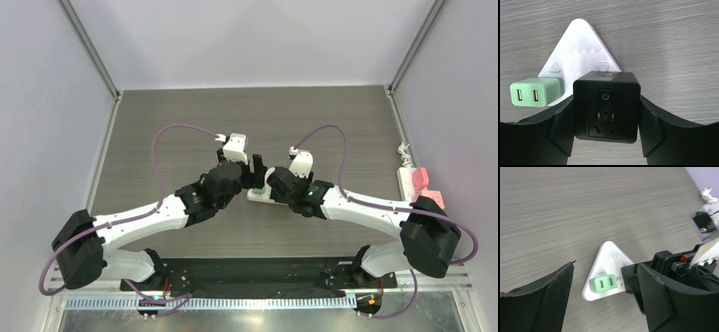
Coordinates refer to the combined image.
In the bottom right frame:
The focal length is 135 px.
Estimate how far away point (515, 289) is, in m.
0.08
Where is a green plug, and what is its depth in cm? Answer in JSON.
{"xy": [603, 284], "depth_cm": 25.4}
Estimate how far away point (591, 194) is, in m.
0.40
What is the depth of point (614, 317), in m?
0.30
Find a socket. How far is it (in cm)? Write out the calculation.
Pixel: (607, 254)
Endpoints: (600, 298), (620, 250)
Span in pixels = √((620 − 600)² + (298 − 250)²) = 52 px
Actual span ≈ 11.3 cm
Distance from the camera = focal length × actual span ÷ span in pixels = 135 × 11.3 ÷ 52 = 29.3 cm
